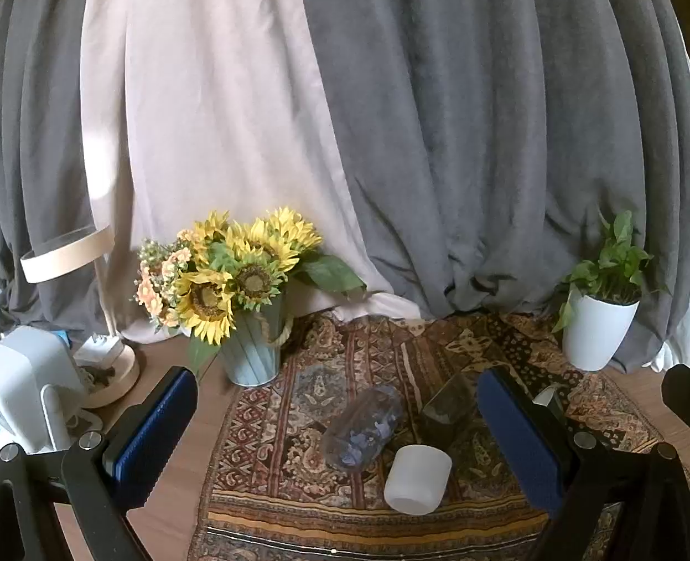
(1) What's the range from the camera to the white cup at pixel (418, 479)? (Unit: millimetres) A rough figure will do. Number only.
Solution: 307
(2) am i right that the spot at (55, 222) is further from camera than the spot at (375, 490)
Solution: Yes.
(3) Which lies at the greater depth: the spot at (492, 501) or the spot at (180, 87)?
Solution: spot at (180, 87)
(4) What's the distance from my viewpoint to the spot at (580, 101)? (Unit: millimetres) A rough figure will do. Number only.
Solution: 400
